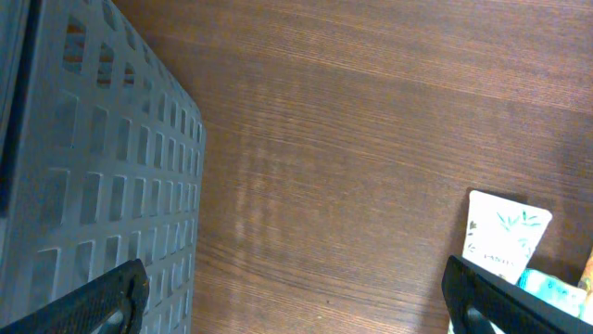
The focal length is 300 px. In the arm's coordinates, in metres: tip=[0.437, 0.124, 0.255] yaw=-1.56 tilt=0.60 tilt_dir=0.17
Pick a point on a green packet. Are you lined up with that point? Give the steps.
Green packet: at (557, 292)
Where the gripper would land if lowered vertically: (320, 227)
Error right in the image: about 0.239 m
Error up in the image: about -0.062 m
Image right, in the arm's axes = (cos(yaw), sin(yaw)) = (cos(-1.56), sin(-1.56)) = (0.011, -1.000)
Image up, in the arm's axes = (-sin(yaw), cos(yaw)) = (1.000, 0.011)
Move = error right * image right + error up * image up = 0.239 * (0.011, -1.000) + (-0.062) * (1.000, 0.011) = (-0.059, -0.240) m
Goal = tip + move = (0.437, 0.124) + (-0.059, -0.240) = (0.378, -0.116) m
Length of the move = sqrt((-0.059)^2 + (-0.240)^2) = 0.247 m
Lined up (within 0.02 m)? 0.247 >= 0.02, so no
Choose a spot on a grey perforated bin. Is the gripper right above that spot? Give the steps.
Grey perforated bin: at (99, 211)
Where the gripper would land if lowered vertically: (320, 227)
Error right in the image: about -0.114 m
Error up in the image: about 0.018 m
Image right, in the arm's axes = (cos(yaw), sin(yaw)) = (cos(-1.56), sin(-1.56)) = (0.011, -1.000)
Image up, in the arm's axes = (-sin(yaw), cos(yaw)) = (1.000, 0.011)
Move = error right * image right + error up * image up = -0.114 * (0.011, -1.000) + 0.018 * (1.000, 0.011) = (0.017, 0.114) m
Goal = tip + move = (0.437, 0.124) + (0.017, 0.114) = (0.454, 0.238) m
Length of the move = sqrt(0.017^2 + 0.114^2) = 0.115 m
Lined up (within 0.02 m)? 0.115 >= 0.02, so no
